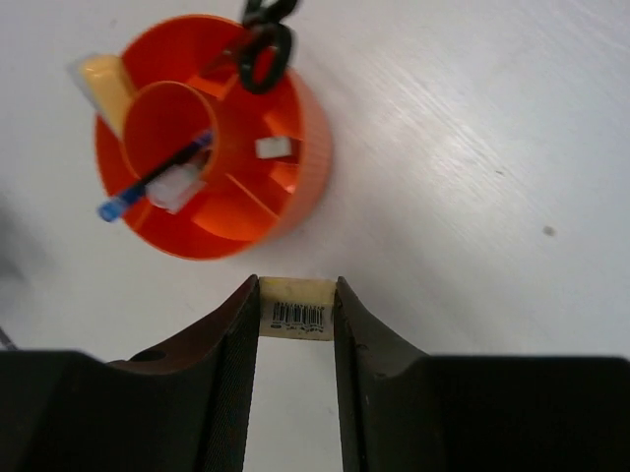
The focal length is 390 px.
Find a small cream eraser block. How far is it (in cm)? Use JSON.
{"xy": [297, 316], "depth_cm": 13.9}
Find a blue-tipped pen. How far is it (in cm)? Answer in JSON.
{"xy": [148, 185], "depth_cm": 19.5}
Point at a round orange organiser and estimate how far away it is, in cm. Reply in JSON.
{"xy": [313, 138], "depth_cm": 22.7}
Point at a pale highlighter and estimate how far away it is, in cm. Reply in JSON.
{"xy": [105, 83], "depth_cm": 21.6}
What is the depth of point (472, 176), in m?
0.285
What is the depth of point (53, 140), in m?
0.384
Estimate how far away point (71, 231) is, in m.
0.394
